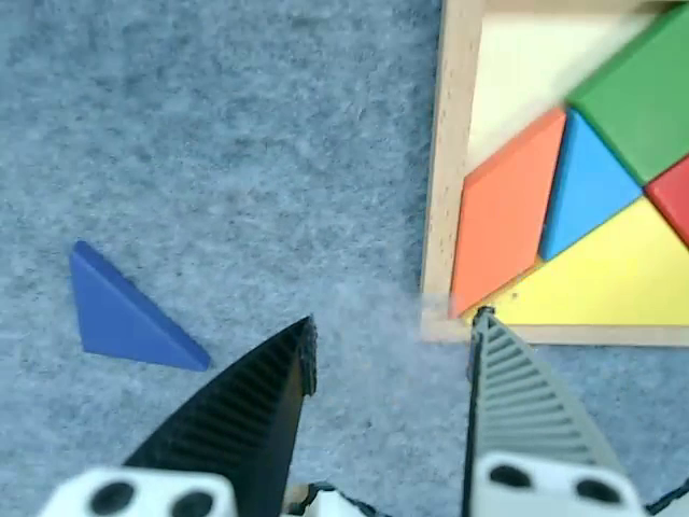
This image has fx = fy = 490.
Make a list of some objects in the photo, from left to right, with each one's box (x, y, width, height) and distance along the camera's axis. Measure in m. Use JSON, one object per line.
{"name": "dark blue triangle block", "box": [70, 241, 140, 130], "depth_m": 0.179}
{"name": "wooden puzzle tray", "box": [422, 0, 267, 346], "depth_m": 0.147}
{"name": "orange parallelogram block", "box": [450, 108, 116, 210], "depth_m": 0.149}
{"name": "yellow triangle block", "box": [489, 198, 200, 127], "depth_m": 0.158}
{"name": "dark blue triangle block", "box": [539, 109, 104, 152], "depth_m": 0.144}
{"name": "green block", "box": [567, 3, 122, 182], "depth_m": 0.132}
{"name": "red block", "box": [645, 155, 44, 91], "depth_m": 0.145}

